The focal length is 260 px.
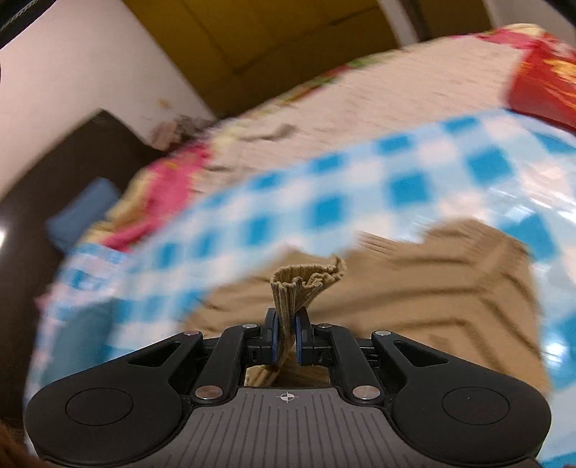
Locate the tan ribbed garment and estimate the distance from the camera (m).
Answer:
[414, 299], 0.206 m

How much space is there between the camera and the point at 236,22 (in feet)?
4.754

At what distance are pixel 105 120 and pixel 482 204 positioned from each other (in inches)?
64.86

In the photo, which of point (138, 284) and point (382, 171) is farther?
point (138, 284)

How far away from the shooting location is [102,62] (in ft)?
3.807

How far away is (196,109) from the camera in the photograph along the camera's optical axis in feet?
6.477

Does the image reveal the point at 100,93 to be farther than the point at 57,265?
Yes

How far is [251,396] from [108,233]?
88.7 cm

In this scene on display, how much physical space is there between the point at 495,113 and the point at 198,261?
1.753ft

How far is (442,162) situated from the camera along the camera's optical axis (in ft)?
0.954

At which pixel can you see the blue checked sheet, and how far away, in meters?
(324,187), 0.383 meters

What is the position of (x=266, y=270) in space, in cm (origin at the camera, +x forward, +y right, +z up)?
(32.2, -2.6, -2.4)

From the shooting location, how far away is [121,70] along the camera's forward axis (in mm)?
1305

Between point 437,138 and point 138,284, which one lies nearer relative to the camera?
point 437,138

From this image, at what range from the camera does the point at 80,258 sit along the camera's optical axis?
651mm

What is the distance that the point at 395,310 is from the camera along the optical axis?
0.210 m

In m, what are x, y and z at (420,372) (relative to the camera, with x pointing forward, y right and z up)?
(0.059, 0.035, -0.032)

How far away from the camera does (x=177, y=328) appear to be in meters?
0.366

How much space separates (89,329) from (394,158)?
628 mm
